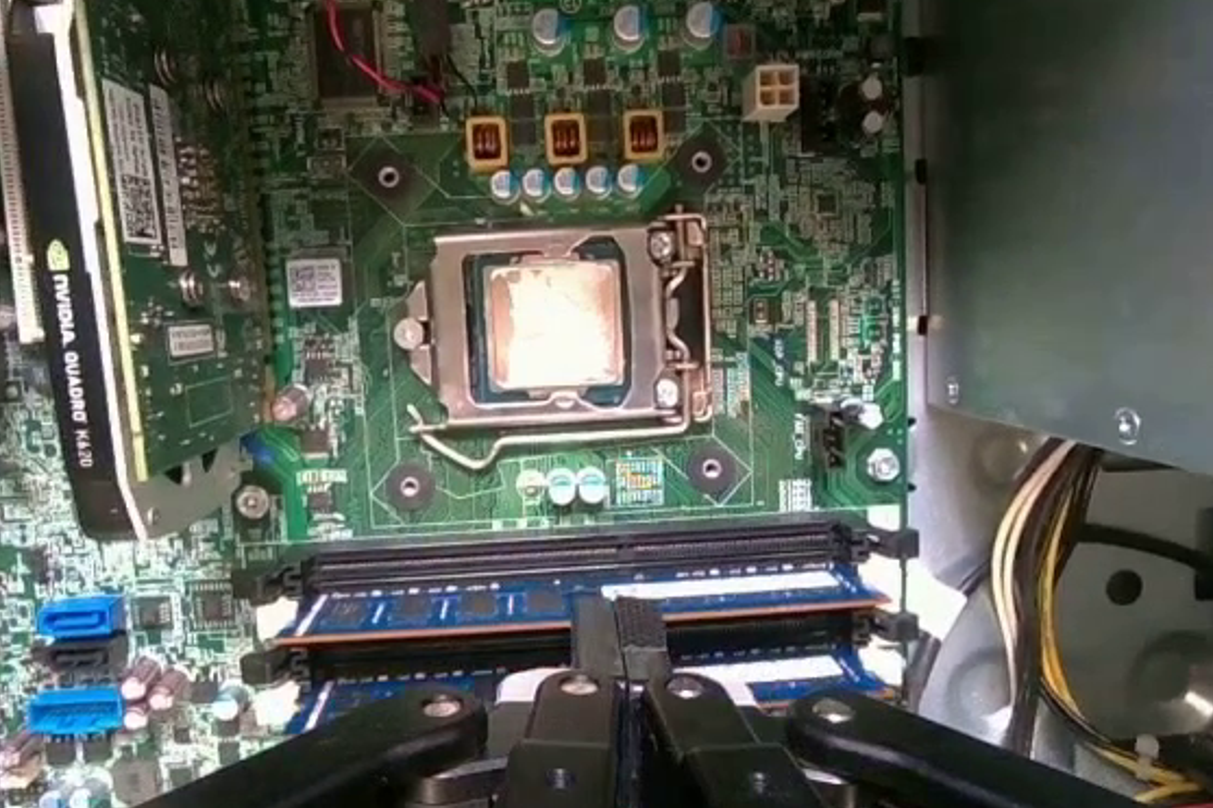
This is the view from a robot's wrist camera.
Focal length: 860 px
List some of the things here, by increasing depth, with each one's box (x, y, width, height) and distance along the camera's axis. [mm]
blue RAM stick: [285, 649, 606, 85]; 194 mm
blue RAM stick: [279, 564, 605, 78]; 198 mm
blue RAM stick: [37, 595, 89, 45]; 209 mm
blue RAM stick: [26, 686, 98, 50]; 214 mm

